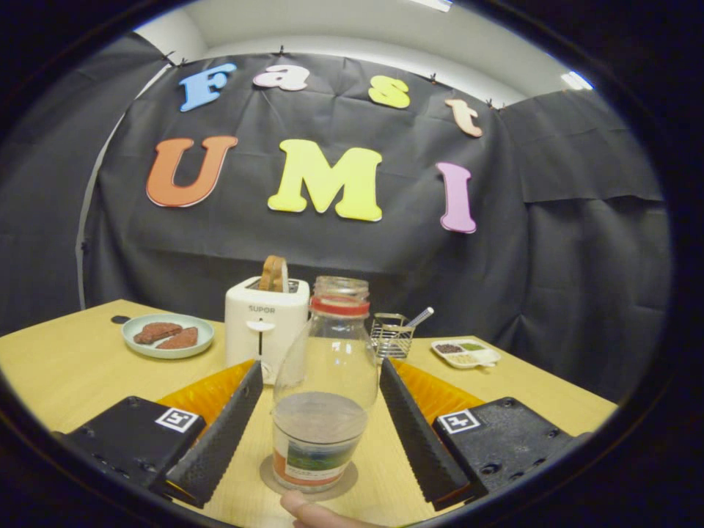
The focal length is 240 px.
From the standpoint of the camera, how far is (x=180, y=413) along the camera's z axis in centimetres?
5.5

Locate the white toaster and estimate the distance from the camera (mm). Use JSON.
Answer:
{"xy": [265, 323], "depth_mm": 297}

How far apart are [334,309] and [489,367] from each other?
516mm

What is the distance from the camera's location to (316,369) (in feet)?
0.374

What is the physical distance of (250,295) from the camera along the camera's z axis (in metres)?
0.304

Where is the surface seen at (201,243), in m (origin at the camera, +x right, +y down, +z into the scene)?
(-0.431, -0.072, 0.594)

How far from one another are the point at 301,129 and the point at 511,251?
941 millimetres

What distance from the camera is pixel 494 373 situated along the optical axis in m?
0.405

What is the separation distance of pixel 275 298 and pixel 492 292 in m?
0.808

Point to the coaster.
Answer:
(269,477)

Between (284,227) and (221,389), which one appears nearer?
(221,389)

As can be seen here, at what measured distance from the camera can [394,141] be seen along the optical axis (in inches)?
29.11

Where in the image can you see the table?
[65,367]

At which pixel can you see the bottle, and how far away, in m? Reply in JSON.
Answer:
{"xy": [323, 389], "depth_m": 0.110}

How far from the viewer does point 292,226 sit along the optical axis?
0.652m

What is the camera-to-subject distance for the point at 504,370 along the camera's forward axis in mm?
416

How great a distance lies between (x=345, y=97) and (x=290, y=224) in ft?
2.083

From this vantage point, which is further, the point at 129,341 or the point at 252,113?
the point at 252,113

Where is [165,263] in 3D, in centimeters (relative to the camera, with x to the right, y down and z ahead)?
(-55.9, -0.8, 56.7)

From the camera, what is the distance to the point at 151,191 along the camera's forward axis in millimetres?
557

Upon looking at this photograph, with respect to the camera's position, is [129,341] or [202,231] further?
[202,231]
